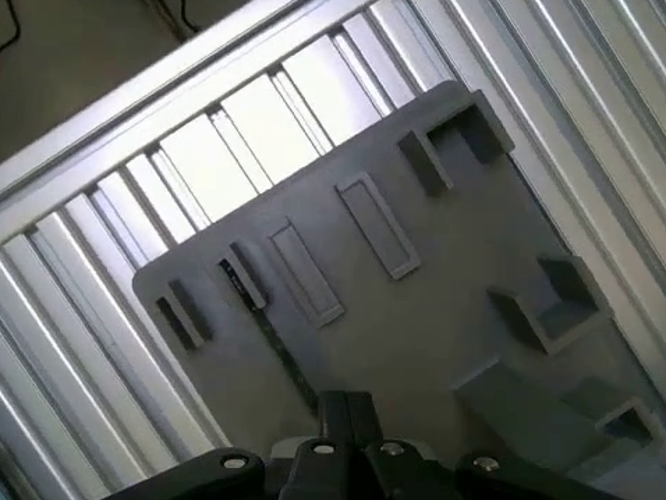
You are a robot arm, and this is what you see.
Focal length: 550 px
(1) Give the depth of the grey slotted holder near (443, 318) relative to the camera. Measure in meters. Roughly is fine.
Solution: Roughly 0.30 m.
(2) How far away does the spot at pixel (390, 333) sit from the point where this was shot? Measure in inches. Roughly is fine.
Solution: Depth: 12 in.
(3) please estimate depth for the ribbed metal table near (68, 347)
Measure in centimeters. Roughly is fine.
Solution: About 29 cm.
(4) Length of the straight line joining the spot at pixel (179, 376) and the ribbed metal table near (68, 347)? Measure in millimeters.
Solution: I'd say 63 mm.
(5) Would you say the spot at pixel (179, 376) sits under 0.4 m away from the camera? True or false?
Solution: True.
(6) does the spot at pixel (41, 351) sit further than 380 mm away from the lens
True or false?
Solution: False.
